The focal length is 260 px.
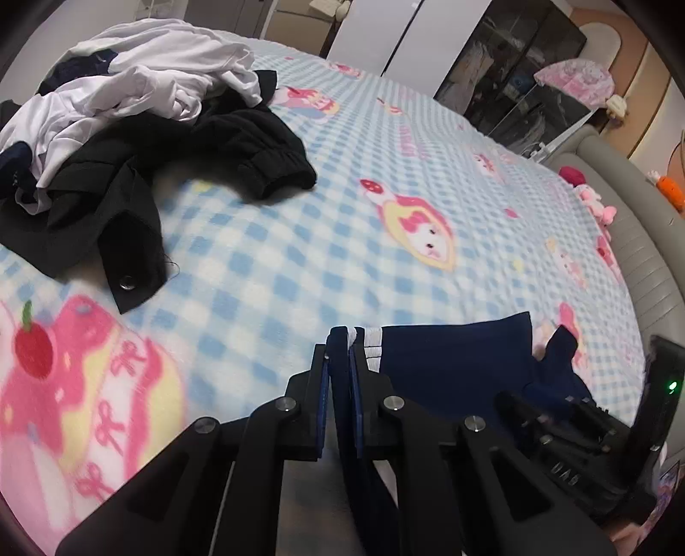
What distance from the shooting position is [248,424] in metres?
0.07

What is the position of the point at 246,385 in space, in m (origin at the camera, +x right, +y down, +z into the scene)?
(-0.044, 0.050, 0.120)

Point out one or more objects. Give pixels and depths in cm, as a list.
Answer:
- shorts (453, 355): 17.5 cm
- blue-checked cartoon blanket (342, 192): 24.8 cm

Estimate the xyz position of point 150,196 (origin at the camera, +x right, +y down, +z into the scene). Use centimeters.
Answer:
(-11.5, -5.5, 12.9)

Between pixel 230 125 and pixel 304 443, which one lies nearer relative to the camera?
pixel 304 443

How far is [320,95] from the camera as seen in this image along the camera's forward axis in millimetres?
454

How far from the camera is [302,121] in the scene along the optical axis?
13.08 inches

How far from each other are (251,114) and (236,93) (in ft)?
0.13

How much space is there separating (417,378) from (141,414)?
15.8 centimetres

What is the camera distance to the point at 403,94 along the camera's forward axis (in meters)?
0.78

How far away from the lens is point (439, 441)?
6.2 cm

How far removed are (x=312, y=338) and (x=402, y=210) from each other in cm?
18.4

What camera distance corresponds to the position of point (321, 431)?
0.07 meters

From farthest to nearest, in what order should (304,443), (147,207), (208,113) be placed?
(208,113) > (147,207) > (304,443)

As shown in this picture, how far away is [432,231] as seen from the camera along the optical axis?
264 mm

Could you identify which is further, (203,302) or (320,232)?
(320,232)

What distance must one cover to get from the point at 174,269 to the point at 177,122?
0.12m

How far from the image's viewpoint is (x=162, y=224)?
0.528ft
